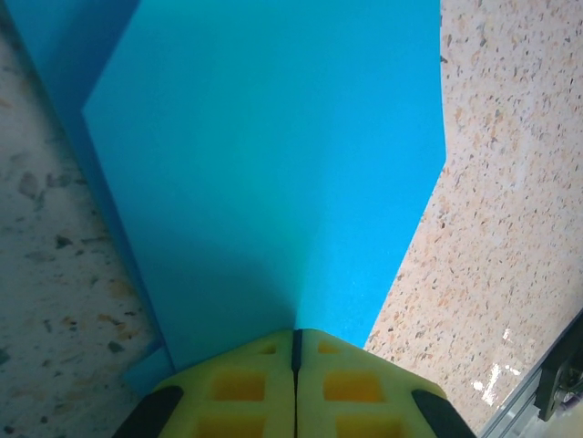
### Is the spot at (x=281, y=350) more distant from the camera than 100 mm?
No.

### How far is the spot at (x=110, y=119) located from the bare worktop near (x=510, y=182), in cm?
Around 15.3 cm.

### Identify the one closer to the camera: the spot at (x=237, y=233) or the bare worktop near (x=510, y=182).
The spot at (x=237, y=233).

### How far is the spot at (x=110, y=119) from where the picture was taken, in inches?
Around 2.1 in.

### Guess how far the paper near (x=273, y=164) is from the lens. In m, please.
Around 0.074 m.

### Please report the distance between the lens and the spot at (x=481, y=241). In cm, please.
Around 14.7 cm.

